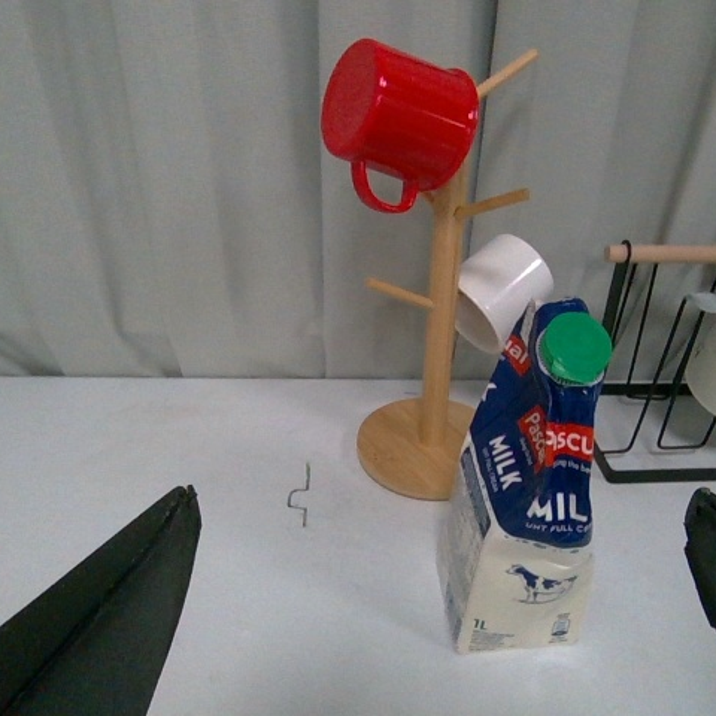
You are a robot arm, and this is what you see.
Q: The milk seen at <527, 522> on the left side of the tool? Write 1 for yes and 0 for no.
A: 0
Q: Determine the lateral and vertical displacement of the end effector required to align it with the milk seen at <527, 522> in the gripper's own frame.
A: 6.1 cm right and 12.9 cm down.
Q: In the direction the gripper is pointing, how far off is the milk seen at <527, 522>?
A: About 12.4 cm.
